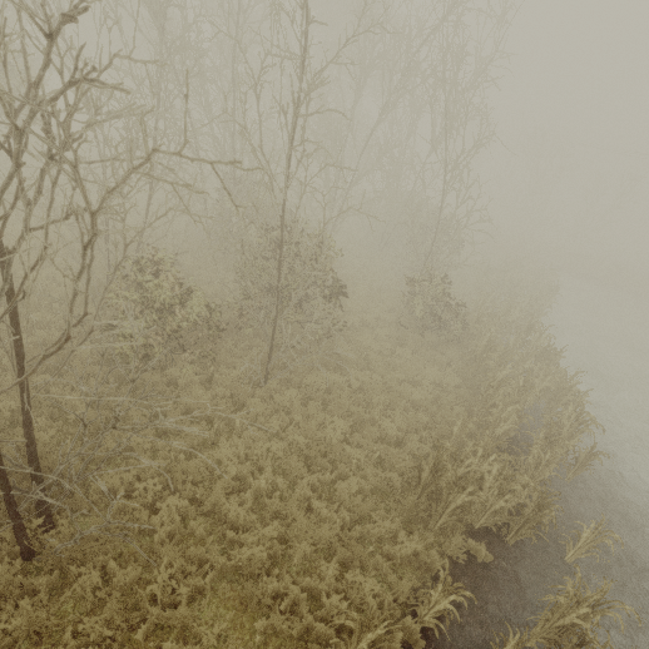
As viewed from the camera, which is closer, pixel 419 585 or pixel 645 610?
pixel 419 585

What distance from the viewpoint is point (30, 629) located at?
196 inches

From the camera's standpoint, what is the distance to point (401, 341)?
48.5 feet

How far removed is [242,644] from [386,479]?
409cm

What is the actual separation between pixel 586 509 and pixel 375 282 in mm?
12104

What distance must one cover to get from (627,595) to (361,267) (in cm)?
1593

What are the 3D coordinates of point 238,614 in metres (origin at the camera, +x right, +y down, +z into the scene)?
(-1.29, 4.41, 5.89)

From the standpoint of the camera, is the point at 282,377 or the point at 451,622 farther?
the point at 282,377

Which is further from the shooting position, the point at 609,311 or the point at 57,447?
the point at 609,311

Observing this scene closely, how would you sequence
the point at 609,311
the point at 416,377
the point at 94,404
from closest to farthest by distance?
1. the point at 94,404
2. the point at 416,377
3. the point at 609,311

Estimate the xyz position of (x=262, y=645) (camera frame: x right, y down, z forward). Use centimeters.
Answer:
(-89, 468, 560)

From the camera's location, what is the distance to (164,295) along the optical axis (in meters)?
9.12

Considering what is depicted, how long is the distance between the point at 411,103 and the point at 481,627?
2139 centimetres

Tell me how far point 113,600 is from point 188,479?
241 centimetres

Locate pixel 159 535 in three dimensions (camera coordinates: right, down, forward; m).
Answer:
(-2.63, 3.41, 6.37)

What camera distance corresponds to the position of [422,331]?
14637 mm

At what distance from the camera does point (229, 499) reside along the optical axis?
7.26m

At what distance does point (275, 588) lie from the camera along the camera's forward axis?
20.2 feet

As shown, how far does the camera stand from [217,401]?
9.85 meters

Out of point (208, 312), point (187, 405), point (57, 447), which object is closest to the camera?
point (57, 447)

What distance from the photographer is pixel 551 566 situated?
7.97 m
